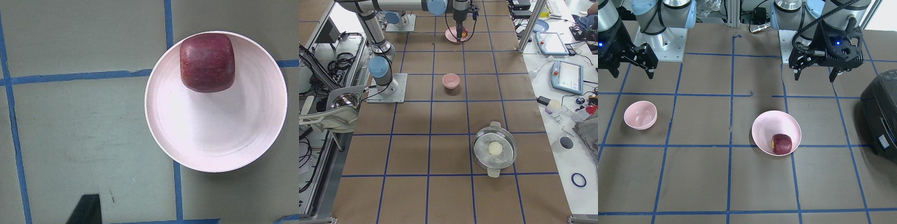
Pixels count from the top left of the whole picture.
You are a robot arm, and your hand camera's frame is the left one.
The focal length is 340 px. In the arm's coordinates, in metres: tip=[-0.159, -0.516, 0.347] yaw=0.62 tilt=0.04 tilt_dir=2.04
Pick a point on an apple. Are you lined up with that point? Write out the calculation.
Apple: at (207, 62)
Going straight down, the gripper lands at: (190, 105)
Gap right in the image ≈ 0.018 m
Gap up in the image ≈ 0.062 m
Image right, in the arm's axes = (cos(yaw), sin(yaw)) = (cos(0.62), sin(0.62)) = (0.814, 0.581)
Image up, in the arm's axes = (-sin(yaw), cos(yaw)) = (-0.581, 0.814)
Move = gap right × image right + gap up × image up = 0.018 × (0.814, 0.581) + 0.062 × (-0.581, 0.814) = (-0.021, 0.061) m
New position = tip + move = (-0.159, -0.516) + (-0.021, 0.061) = (-0.180, -0.455) m
Distance to move = √((-0.021)² + 0.061²) = 0.065 m
Lined up (within 0.02 m)? 0.065 ≥ 0.02, so no
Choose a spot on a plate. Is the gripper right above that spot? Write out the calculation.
Plate: at (216, 143)
Going straight down, the gripper lands at: (190, 105)
Gap right in the image ≈ 0.037 m
Gap up in the image ≈ -0.056 m
Image right, in the arm's axes = (cos(yaw), sin(yaw)) = (cos(0.62), sin(0.62)) = (0.814, 0.581)
Image up, in the arm's axes = (-sin(yaw), cos(yaw)) = (-0.581, 0.814)
Move = gap right × image right + gap up × image up = 0.037 × (0.814, 0.581) + (-0.056) × (-0.581, 0.814) = (0.063, -0.024) m
New position = tip + move = (-0.159, -0.516) + (0.063, -0.024) = (-0.096, -0.540) m
Distance to move = √(0.063² + (-0.024)²) = 0.067 m
Lined up (within 0.02 m)? 0.067 ≥ 0.02, so no
